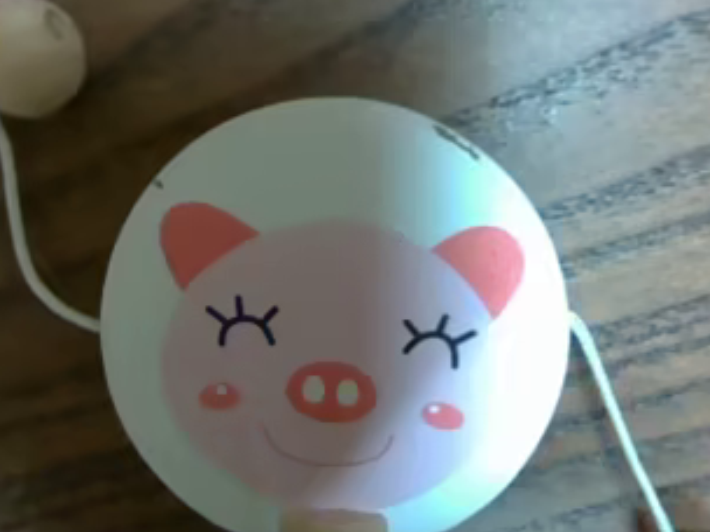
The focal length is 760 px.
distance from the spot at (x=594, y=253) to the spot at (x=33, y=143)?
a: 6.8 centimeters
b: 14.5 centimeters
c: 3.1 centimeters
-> a
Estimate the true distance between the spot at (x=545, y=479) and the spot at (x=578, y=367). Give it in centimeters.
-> 1.5 centimeters
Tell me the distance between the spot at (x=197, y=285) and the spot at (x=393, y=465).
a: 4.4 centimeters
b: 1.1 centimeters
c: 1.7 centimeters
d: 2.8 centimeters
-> d
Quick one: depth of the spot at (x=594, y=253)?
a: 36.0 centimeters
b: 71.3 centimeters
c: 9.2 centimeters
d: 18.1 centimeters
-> c
